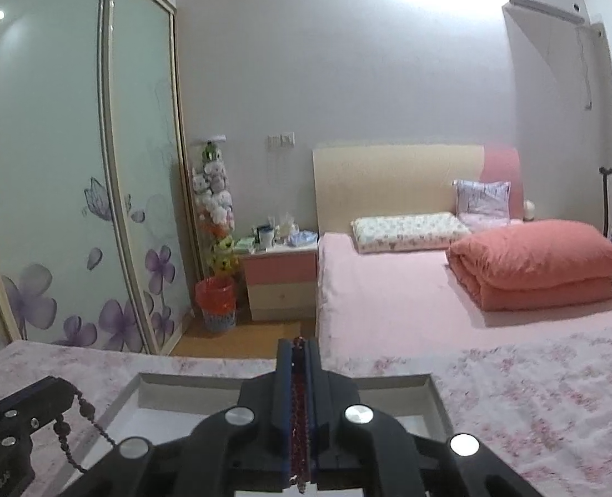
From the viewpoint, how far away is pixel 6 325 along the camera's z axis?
0.70m

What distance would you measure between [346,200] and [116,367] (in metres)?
1.93

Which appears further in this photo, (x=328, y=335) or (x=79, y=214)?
(x=79, y=214)

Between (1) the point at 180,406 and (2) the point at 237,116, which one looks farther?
(2) the point at 237,116

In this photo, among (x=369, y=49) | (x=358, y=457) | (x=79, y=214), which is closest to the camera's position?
(x=358, y=457)

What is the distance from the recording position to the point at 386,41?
6.557 ft

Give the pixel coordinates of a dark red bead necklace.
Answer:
[299,420]

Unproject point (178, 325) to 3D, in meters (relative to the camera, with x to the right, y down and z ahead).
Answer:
(-0.801, 0.477, 2.006)

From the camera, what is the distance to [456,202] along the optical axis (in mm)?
2138

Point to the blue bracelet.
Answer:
(77, 431)

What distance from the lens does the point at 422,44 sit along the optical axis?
6.510ft

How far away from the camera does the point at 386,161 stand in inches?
84.20

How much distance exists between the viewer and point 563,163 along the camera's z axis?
2086 millimetres

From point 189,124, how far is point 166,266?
1.02m

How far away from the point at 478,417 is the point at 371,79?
7.339ft

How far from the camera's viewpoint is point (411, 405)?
0.31 meters

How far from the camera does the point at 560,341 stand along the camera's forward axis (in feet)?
1.22

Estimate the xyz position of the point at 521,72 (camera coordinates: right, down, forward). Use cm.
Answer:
(163.9, -135.8, 195.8)

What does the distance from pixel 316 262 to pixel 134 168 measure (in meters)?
1.16
